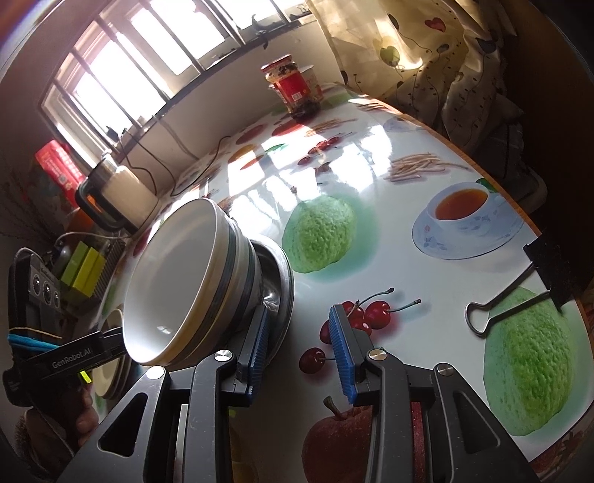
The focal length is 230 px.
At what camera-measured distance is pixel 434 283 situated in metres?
0.124

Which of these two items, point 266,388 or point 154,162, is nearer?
point 266,388

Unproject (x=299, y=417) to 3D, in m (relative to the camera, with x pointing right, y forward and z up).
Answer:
(0.002, 0.117, -0.103)

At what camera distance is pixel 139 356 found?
10.0 cm

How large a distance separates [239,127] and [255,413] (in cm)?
69.1

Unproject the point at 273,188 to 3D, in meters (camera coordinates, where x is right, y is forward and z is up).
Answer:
(-0.030, 0.282, 0.082)

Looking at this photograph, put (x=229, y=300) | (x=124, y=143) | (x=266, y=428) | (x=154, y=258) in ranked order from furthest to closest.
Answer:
(x=124, y=143) > (x=154, y=258) > (x=266, y=428) > (x=229, y=300)

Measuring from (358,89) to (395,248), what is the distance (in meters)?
0.489

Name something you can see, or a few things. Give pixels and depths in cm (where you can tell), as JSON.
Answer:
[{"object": "red-labelled jar", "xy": [294, 86], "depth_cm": 33.7}, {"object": "kettle", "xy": [118, 197], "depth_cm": 44.8}, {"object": "binder clip", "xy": [512, 301]}, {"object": "shallow metal bowl", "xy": [280, 274]}]

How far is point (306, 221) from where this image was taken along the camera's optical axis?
215 millimetres

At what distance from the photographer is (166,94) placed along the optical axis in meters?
0.483

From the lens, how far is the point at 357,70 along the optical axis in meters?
0.396

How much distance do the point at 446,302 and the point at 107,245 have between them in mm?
844

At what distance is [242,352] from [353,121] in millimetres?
331

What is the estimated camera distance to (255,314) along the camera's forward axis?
106 millimetres

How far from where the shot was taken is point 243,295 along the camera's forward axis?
108 millimetres

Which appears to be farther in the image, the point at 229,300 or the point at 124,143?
the point at 124,143

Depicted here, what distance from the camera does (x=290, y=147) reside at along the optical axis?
33.5cm
